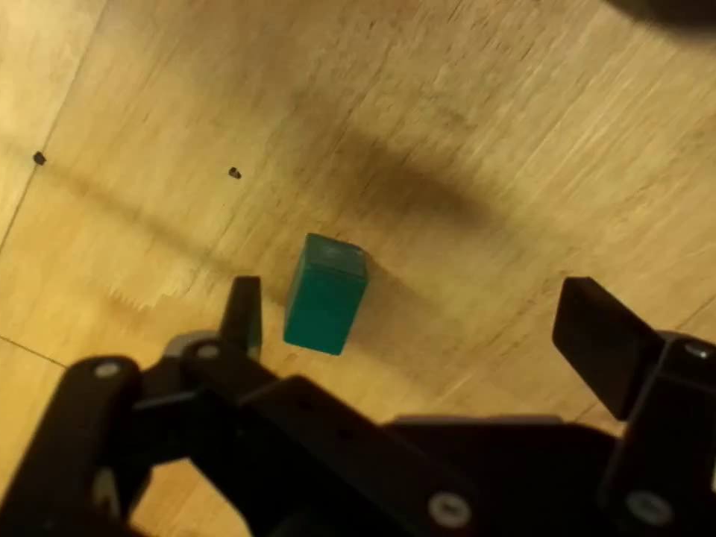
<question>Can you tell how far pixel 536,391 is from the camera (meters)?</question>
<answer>0.29 m</answer>
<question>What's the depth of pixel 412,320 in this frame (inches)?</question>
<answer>11 in</answer>
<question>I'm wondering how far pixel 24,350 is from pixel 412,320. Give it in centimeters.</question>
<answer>20 cm</answer>
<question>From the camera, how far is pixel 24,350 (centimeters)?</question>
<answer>27 cm</answer>
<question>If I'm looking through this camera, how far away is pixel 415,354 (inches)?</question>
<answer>11 in</answer>
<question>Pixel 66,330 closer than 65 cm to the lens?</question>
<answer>Yes</answer>
